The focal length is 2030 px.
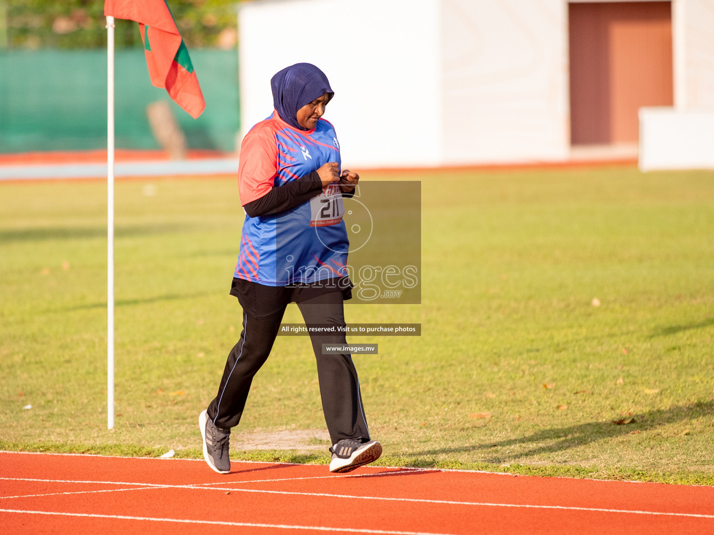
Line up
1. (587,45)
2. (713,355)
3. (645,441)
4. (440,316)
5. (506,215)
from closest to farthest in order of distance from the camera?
(645,441)
(713,355)
(440,316)
(506,215)
(587,45)

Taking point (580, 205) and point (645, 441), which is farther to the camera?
point (580, 205)

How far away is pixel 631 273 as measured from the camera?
26.4 metres

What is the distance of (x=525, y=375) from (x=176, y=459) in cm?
482

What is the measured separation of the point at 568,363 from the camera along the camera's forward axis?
1702cm

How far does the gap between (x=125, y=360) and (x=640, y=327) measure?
198 inches

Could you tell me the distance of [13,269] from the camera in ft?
99.2

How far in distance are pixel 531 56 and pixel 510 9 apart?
1.90m

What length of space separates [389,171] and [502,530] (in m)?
59.0

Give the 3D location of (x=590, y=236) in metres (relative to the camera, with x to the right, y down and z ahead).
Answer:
(3.87, -0.51, 33.74)

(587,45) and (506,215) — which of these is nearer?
(506,215)

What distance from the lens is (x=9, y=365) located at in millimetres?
18081

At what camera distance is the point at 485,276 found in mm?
26695

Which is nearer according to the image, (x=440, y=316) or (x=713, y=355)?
(x=713, y=355)

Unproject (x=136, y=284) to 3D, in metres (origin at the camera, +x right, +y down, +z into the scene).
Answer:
(-2.90, 0.22, 26.77)

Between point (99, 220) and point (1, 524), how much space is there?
3390 centimetres

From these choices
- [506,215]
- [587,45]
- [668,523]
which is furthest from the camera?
[587,45]

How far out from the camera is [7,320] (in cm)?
2237

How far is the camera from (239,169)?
34.2ft

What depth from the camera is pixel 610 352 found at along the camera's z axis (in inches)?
699

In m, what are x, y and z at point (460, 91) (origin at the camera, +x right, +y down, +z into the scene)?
(3.79, -6.47, 74.83)

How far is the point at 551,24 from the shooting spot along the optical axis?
2947 inches

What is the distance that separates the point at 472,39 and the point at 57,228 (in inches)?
1410
